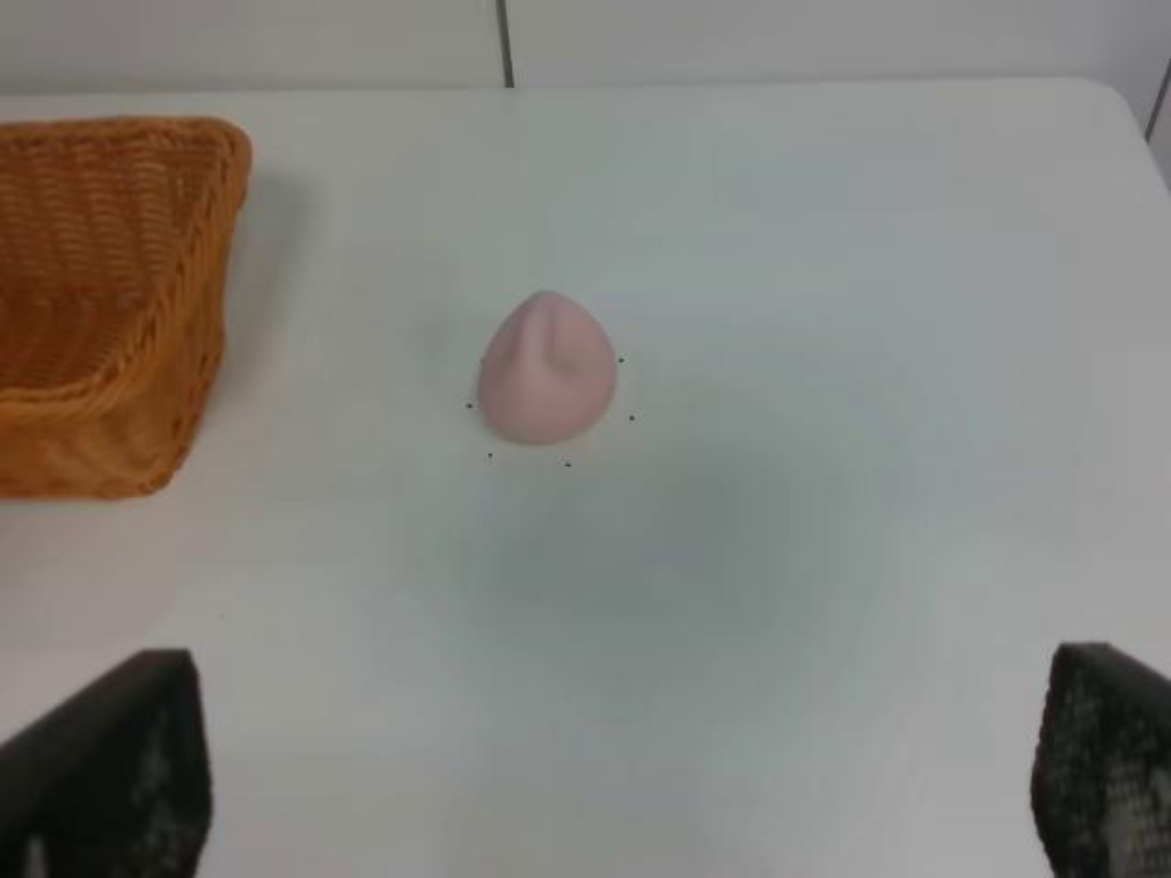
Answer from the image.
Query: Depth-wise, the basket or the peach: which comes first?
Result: the peach
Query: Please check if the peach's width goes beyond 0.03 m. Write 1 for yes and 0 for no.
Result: 1
